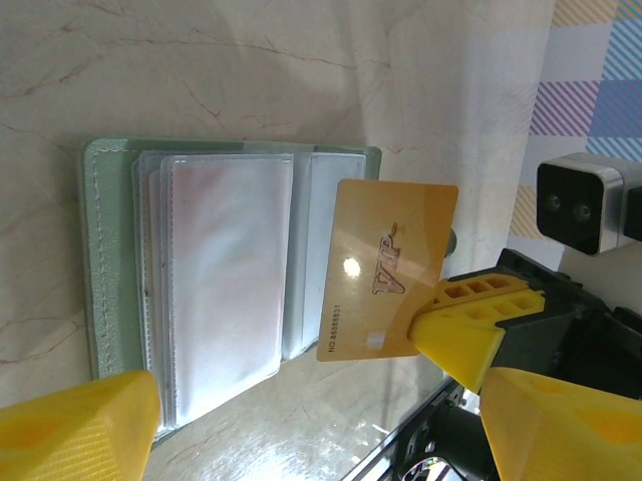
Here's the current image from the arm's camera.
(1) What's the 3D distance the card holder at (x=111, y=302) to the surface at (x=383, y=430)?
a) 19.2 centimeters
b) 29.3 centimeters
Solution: b
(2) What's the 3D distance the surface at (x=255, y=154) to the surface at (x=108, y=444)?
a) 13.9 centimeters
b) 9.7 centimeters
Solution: b
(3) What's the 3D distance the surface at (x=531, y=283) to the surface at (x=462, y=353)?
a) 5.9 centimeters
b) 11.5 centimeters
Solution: a
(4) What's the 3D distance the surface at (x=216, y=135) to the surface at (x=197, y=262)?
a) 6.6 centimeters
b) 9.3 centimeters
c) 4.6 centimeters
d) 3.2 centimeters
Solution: c
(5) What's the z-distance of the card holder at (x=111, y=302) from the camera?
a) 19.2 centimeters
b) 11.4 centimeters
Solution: b
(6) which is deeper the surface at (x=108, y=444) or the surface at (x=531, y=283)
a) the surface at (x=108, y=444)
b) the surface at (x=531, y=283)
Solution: b
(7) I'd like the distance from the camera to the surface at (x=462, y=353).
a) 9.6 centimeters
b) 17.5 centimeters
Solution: b
